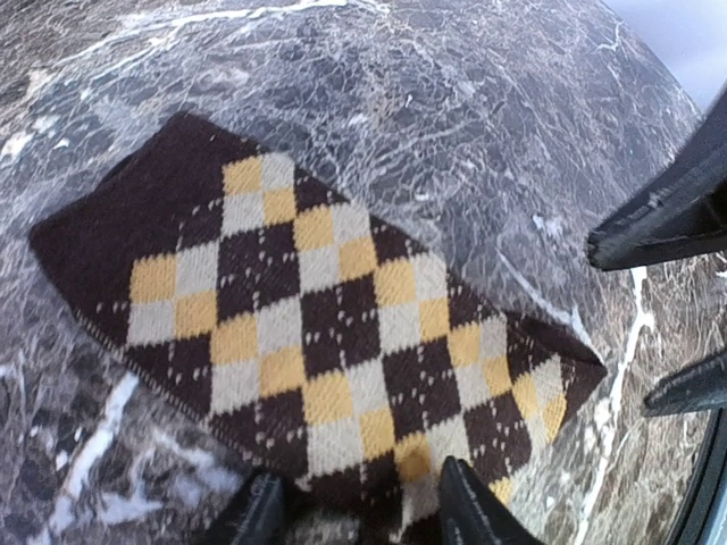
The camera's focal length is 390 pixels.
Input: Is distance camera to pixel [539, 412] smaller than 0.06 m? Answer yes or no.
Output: no
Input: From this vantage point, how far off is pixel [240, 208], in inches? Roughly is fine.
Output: 4 in
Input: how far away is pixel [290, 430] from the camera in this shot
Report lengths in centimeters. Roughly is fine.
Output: 9 cm
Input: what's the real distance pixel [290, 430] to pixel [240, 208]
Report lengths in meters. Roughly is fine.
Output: 0.06 m
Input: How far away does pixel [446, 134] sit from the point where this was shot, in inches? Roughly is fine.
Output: 6 in
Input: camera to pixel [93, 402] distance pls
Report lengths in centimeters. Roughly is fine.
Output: 9 cm
